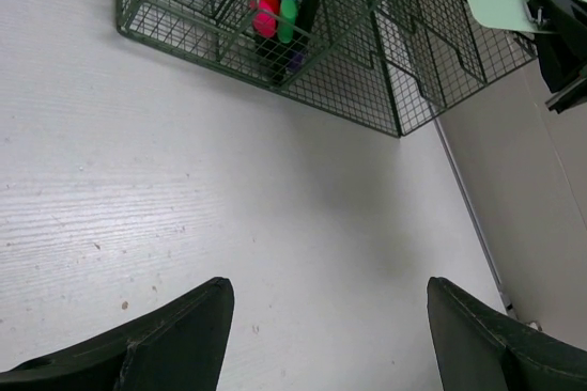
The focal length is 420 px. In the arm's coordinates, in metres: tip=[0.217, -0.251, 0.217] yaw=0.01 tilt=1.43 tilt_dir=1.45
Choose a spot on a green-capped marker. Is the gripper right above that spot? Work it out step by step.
Green-capped marker: pixel (289, 6)
Spot straight below the gripper: (137, 368)
Gap right in the image ≈ 0.031 m
Gap up in the image ≈ 0.309 m
Image right, in the arm's axes = (cos(yaw), sin(yaw)) = (cos(0.01), sin(0.01)) = (1.000, 0.010)
Image up, in the arm's axes = (-sin(yaw), cos(yaw)) = (-0.010, 1.000)
Move = gap right × image right + gap up × image up = 0.031 × (1.000, 0.010) + 0.309 × (-0.010, 1.000) = (0.028, 0.309) m
Target = tip + move = (0.217, -0.251) + (0.028, 0.309) = (0.245, 0.058) m
Length of the move = √(0.028² + 0.309²) = 0.310 m
Lined up (within 0.02 m)? 0.310 ≥ 0.02, so no
